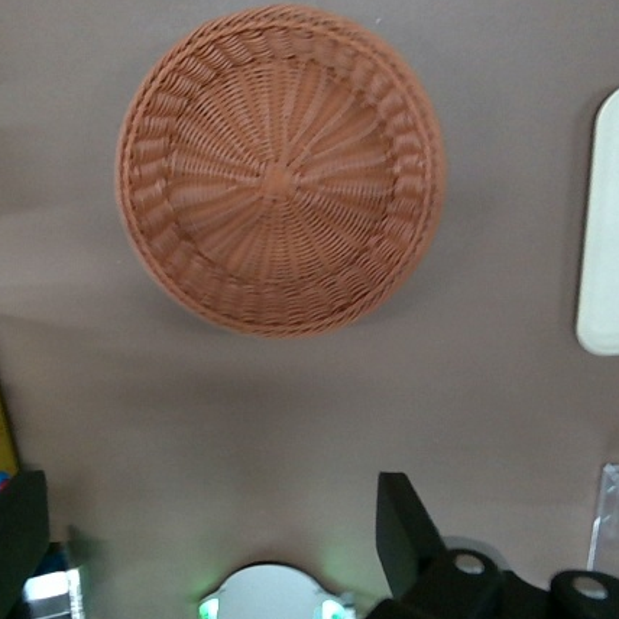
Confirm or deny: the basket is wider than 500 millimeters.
no
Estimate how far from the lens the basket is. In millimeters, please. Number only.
541
